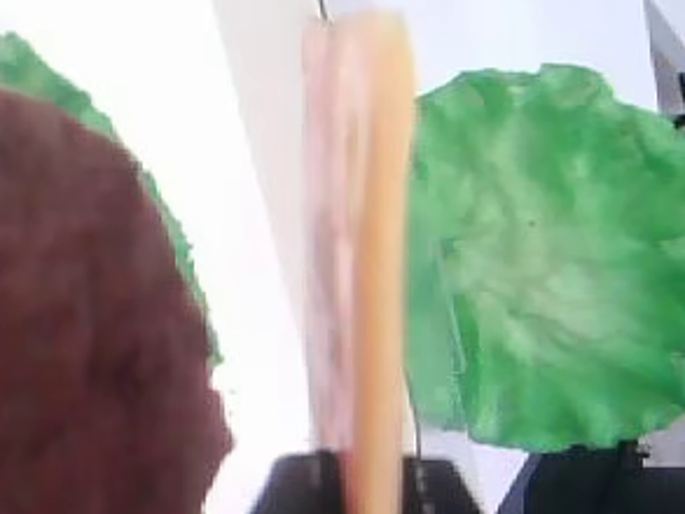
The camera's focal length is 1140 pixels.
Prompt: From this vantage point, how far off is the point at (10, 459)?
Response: About 14.7 centimeters.

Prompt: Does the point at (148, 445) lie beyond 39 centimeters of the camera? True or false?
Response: false

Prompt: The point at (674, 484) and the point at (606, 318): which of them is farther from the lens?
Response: The point at (674, 484) is further away.

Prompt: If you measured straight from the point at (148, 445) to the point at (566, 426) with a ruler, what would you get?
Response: About 19.6 centimeters.

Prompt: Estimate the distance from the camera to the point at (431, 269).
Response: The depth is 32.4 centimeters.

